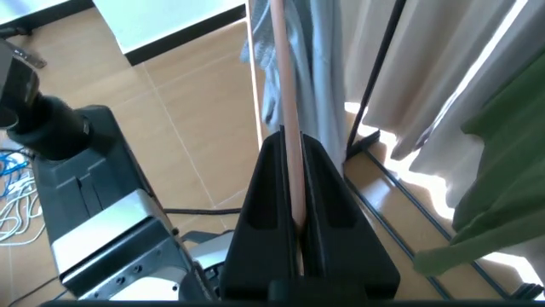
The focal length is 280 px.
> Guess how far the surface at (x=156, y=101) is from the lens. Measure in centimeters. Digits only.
149.4
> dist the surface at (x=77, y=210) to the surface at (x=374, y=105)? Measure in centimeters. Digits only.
108.4
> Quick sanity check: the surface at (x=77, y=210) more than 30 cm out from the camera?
yep
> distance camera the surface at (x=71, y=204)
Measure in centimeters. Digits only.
40.3
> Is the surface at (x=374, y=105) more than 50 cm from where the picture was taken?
yep
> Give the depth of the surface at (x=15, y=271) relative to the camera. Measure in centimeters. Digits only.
108.5
